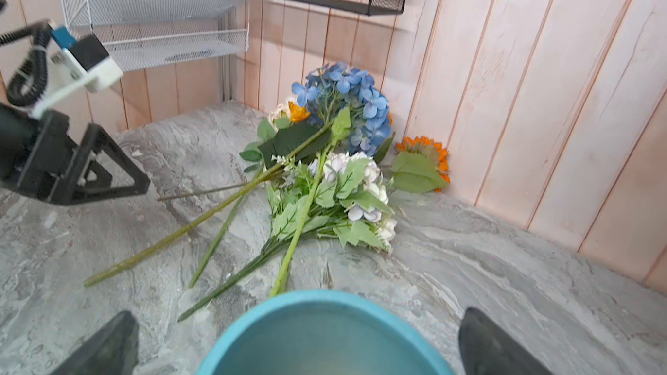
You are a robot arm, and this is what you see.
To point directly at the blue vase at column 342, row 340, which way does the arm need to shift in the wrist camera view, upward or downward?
down
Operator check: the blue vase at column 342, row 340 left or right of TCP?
right
